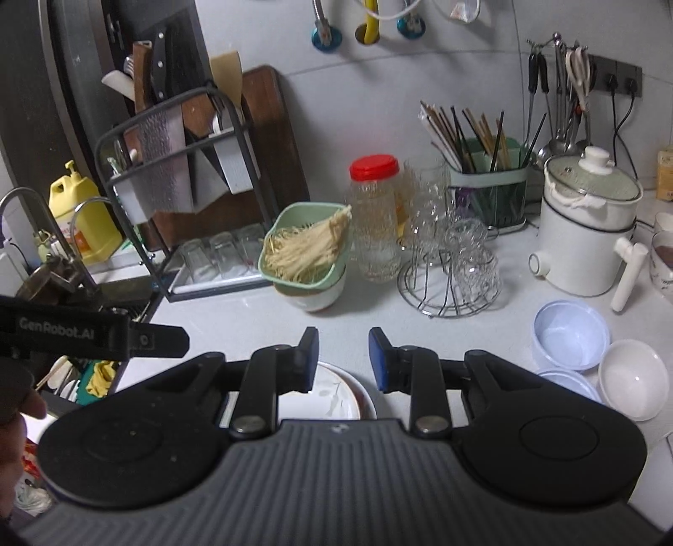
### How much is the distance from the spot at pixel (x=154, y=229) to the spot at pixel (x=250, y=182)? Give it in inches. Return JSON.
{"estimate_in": 10.9}

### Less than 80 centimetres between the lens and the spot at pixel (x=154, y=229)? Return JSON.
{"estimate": true}

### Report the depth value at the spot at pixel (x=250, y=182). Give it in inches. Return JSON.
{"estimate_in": 18.3}

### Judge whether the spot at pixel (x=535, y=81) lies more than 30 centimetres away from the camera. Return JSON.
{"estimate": true}

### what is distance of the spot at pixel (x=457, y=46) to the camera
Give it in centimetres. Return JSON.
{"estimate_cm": 45.3}

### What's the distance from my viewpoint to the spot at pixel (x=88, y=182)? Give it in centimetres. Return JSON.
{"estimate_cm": 67.8}

